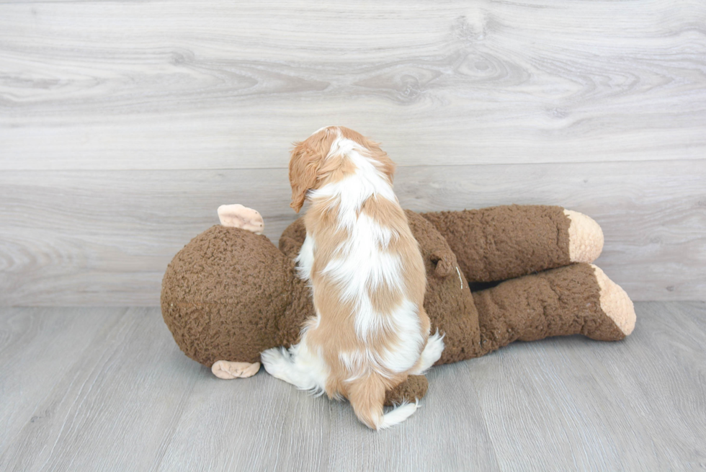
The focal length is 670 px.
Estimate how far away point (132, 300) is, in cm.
88.8
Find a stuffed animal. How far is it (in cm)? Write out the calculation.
Location: (453, 248)
Edge pixels: (161, 298), (615, 284)
Apparent size = sqrt((615 - 161)^2 + (298 - 284)^2) = 454 px
Actual size ≈ 49.9 cm
Depth = focal length * actual size / apparent size = 670 * 49.9 / 454 = 73.6 cm
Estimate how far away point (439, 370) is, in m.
0.74
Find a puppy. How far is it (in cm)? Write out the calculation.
Location: (356, 279)
Edge pixels: (341, 128), (374, 429)
Apparent size = sqrt((374 - 341)^2 + (429 - 128)^2) = 303 px
Actual size ≈ 29.1 cm
Depth = focal length * actual size / apparent size = 670 * 29.1 / 303 = 64.3 cm
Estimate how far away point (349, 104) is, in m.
0.77
